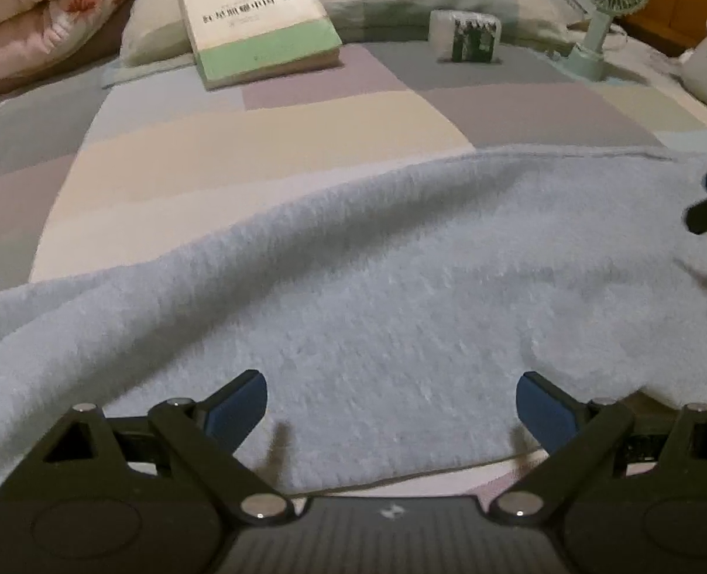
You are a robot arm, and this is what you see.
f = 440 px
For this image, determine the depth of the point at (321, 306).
about 8.7 inches

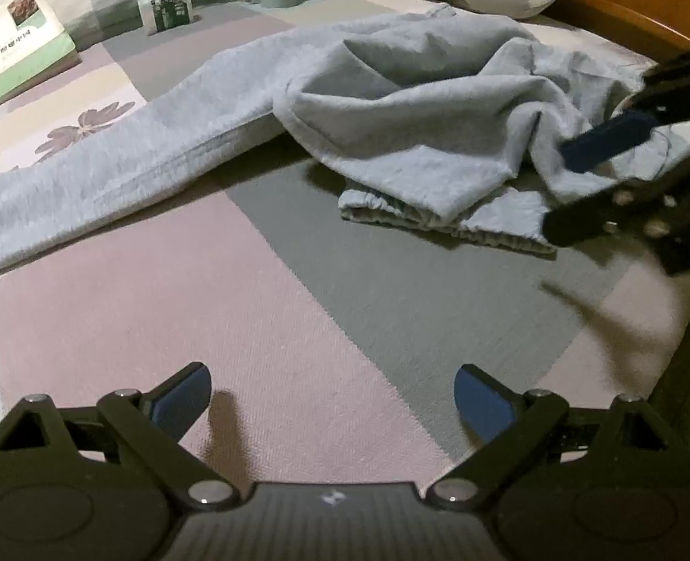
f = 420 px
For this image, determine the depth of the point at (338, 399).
about 6.4 inches

